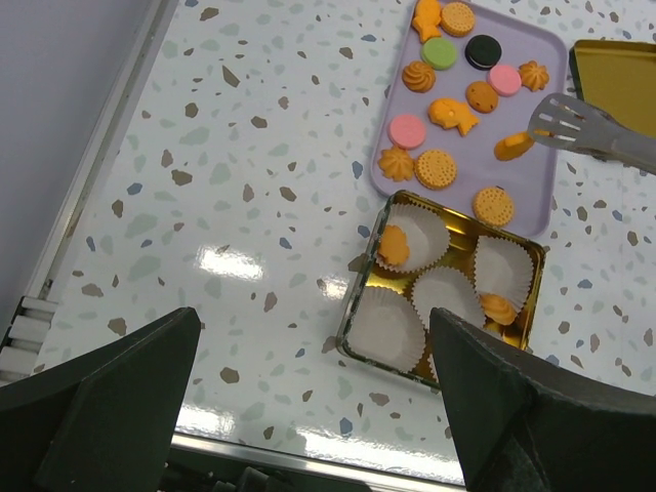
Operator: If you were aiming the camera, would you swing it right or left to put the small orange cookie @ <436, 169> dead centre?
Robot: Right
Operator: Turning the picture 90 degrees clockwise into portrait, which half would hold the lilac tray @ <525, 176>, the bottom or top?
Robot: Bottom
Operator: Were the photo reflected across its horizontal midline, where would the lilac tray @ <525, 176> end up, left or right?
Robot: Right
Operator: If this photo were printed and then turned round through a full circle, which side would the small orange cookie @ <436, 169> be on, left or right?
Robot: Right
